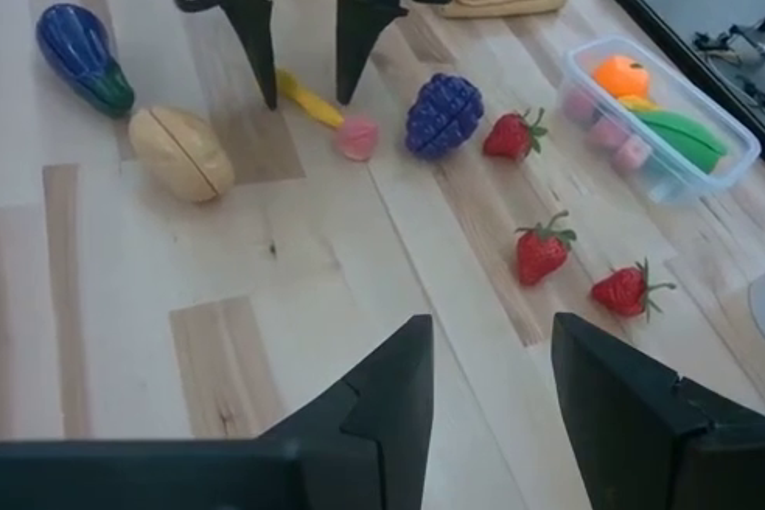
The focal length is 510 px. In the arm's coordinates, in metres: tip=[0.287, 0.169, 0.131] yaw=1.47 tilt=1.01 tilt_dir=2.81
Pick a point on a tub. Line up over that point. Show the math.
Tub: at (663, 120)
Spot straight below the gripper: (351, 471)
Error right in the image: about 0.231 m
Error up in the image: about 0.290 m
Image right, in the arm's axes = (cos(yaw), sin(yaw)) = (cos(1.47), sin(1.47)) = (0.101, 0.995)
Image up, in the arm's axes = (-sin(yaw), cos(yaw)) = (-0.995, 0.101)
Move = error right * image right + error up * image up = 0.231 * (0.101, 0.995) + 0.290 * (-0.995, 0.101) = (-0.265, 0.259) m
Goal = tip + move = (0.287, 0.169) + (-0.265, 0.259) = (0.022, 0.428) m
Length of the move = sqrt((-0.265)^2 + 0.259^2) = 0.371 m
Lined up already (within 0.02 m)? 0.371 >= 0.02, so no
